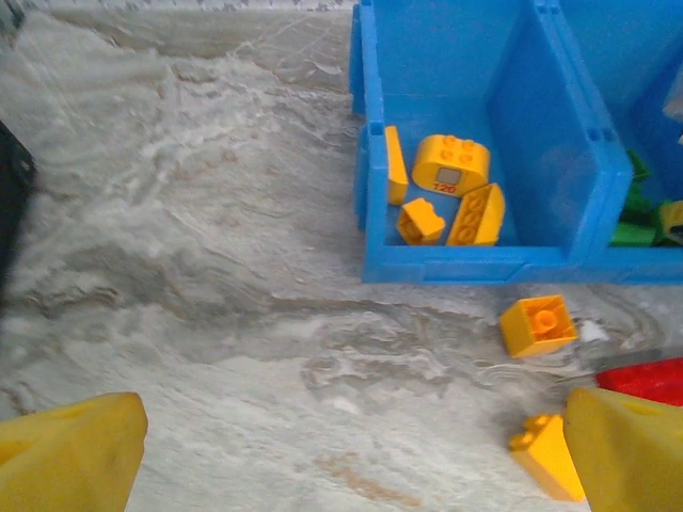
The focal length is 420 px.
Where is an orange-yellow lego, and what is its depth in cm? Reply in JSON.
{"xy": [537, 325], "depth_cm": 28.4}
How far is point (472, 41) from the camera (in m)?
0.382
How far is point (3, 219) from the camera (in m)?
0.309
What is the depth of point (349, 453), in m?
0.275
